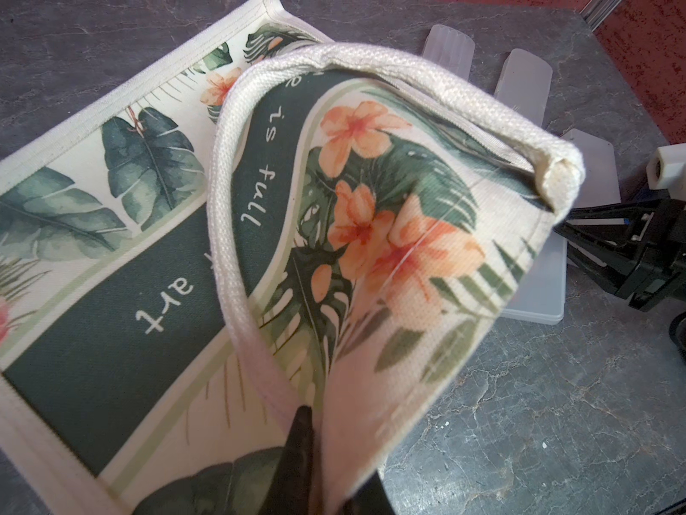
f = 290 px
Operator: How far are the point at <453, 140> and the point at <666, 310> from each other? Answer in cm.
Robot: 46.8 centimetres
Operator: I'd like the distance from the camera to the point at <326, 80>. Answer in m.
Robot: 0.151 metres
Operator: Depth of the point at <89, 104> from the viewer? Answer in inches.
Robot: 12.0 inches
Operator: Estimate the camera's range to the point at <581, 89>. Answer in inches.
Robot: 20.7 inches
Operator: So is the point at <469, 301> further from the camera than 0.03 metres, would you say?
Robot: yep
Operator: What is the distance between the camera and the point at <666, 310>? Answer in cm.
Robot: 39.4 centimetres
